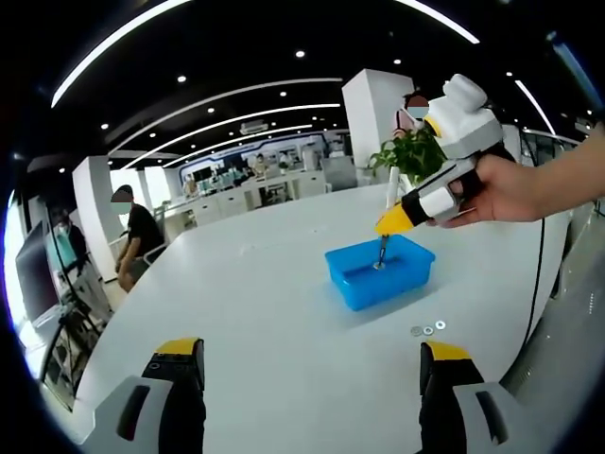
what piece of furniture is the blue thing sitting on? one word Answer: table
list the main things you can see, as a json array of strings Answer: ["white table", "blue bin", "handheld white and yellow tool", "hand", "small round metal pieces", "green plant", "people", "ceiling lights", "black cable"]
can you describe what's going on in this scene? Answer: a hand is holding a white and yellow handheld tool with its tip down in a blue bin on a white table. a few small round metal pieces lie on the table nearby, and two gripper parts show at the bottom edge. behind it is an office with desks, people and strip lights on a dark ceiling.
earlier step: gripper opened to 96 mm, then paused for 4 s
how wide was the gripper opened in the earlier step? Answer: it was opened to 96 mm.
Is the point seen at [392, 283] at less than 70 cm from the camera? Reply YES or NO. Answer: YES
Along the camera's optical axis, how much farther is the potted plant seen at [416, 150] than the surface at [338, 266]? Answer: 18.7 cm
